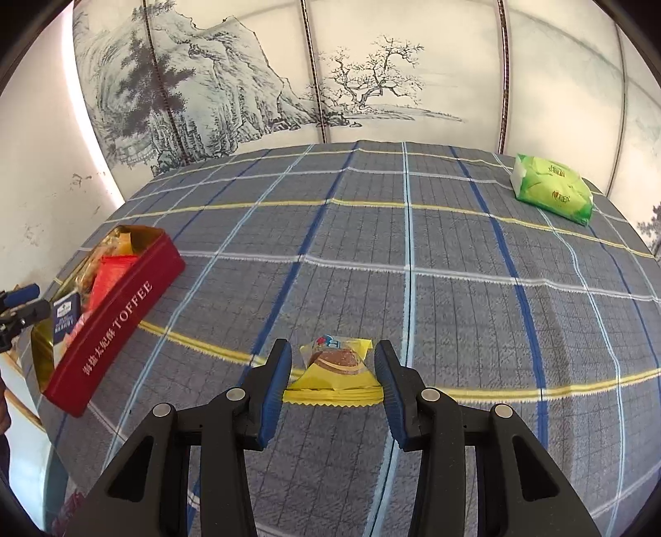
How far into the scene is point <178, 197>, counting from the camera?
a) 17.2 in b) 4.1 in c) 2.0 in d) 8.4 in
a
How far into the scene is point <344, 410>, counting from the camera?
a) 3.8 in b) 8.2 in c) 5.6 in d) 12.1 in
c
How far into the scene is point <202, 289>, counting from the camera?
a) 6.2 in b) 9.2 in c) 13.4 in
b
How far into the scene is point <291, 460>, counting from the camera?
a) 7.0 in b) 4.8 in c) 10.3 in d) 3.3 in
b
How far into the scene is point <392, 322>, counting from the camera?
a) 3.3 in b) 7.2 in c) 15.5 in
b
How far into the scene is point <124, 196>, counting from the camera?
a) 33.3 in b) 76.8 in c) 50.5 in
a
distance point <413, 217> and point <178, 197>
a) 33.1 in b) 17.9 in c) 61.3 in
b
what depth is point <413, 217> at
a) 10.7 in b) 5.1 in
a
